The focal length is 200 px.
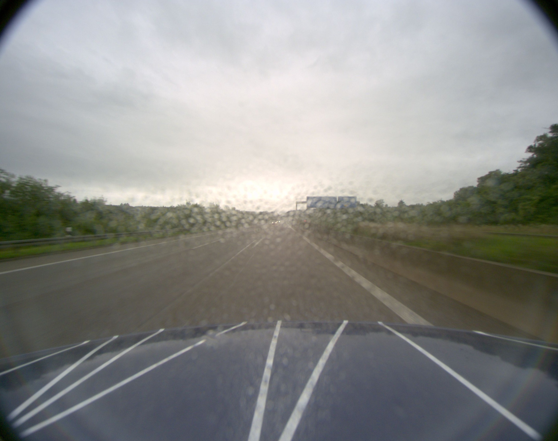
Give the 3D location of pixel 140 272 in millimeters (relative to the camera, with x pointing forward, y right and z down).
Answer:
(6724, -4783, 1710)

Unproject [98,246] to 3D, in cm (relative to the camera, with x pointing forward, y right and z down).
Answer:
(1316, -1220, 159)

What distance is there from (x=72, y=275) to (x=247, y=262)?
5.77 m

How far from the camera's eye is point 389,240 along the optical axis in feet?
21.2

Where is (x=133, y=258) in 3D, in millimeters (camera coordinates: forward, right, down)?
(9440, -7080, 1732)

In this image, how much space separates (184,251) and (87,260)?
4.17 metres

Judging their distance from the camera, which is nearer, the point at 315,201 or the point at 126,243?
the point at 126,243

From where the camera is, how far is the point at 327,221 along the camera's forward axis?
16572 millimetres

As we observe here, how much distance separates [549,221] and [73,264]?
40363 mm

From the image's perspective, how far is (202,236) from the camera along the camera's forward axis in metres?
22.4

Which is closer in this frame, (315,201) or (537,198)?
(537,198)

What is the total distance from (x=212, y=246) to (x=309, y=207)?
49004 mm

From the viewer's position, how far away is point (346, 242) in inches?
383

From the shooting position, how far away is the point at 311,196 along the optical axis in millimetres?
60079

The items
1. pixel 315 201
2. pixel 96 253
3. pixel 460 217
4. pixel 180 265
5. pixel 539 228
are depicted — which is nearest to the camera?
pixel 180 265

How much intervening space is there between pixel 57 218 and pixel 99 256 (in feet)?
33.8

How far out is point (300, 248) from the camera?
11334 millimetres

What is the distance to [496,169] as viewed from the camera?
42.5 meters

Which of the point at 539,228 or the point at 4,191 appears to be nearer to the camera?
the point at 4,191

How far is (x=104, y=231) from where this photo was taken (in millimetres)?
20313

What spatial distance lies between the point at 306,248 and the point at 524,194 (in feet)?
125

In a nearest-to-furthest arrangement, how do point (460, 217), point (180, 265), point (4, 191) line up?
point (180, 265) < point (4, 191) < point (460, 217)

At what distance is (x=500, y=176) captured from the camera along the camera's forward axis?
3470 centimetres
